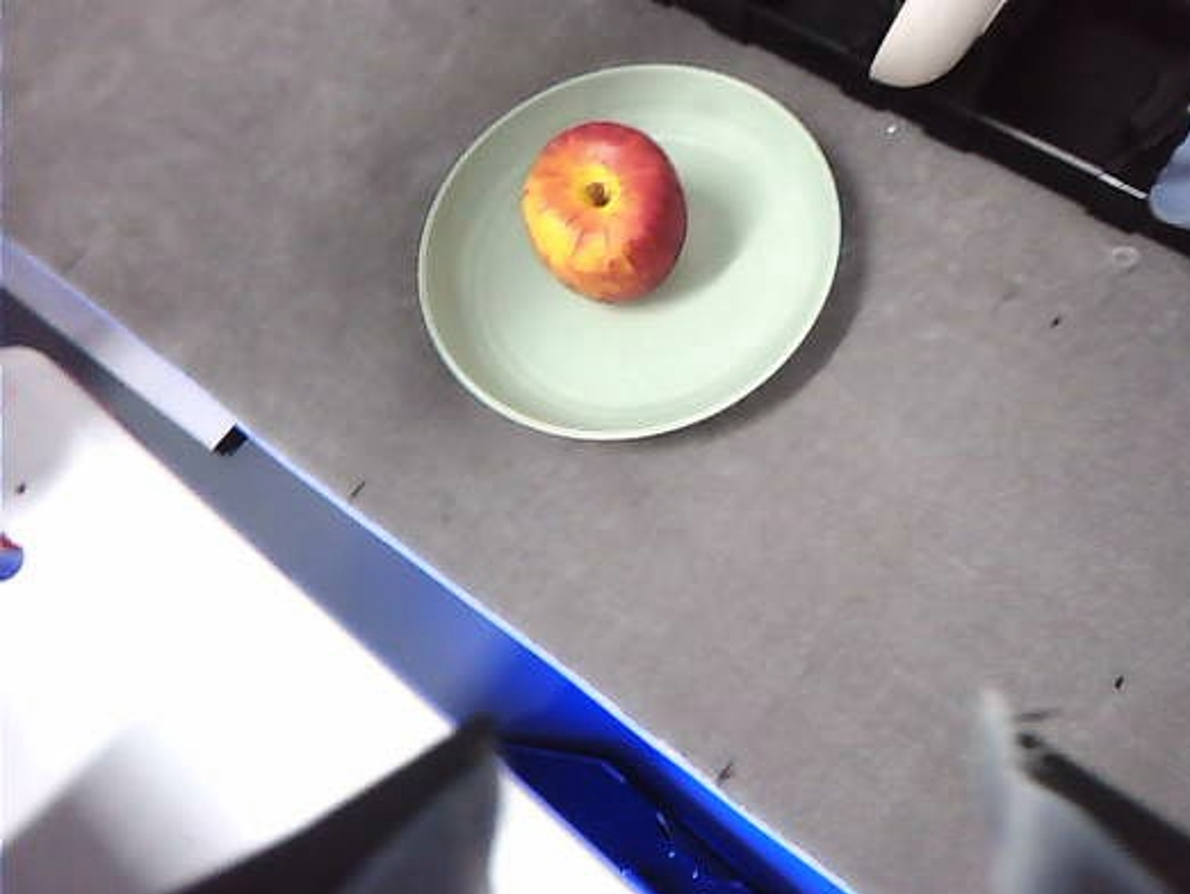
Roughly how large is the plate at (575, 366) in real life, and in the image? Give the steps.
Actual size ≈ 19.7 cm
Edges: (420, 253), (837, 253)
Size in pixels = 837 - 420 = 417 px
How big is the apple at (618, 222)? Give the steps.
Actual size ≈ 7.3 cm
Edges: (544, 148), (668, 272)
Size in pixels = sqrt((668 - 544)^2 + (272 - 148)^2) = 175 px
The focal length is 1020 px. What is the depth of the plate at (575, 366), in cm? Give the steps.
Depth = focal length * actual size / size in pixels = 1020 * 19.7 / 417 = 48.2 cm
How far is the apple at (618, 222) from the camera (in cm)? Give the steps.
Depth = focal length * actual size / size in pixels = 1020 * 7.3 / 175 = 42.5 cm
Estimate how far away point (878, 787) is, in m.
0.413
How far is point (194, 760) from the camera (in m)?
0.447
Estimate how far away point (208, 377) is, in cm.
50.8
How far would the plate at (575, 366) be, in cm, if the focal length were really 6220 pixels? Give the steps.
Depth = focal length * actual size / size in pixels = 6220 * 19.7 / 417 = 293.8 cm
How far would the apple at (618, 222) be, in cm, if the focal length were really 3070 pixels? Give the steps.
Depth = focal length * actual size / size in pixels = 3070 * 7.3 / 175 = 128.1 cm
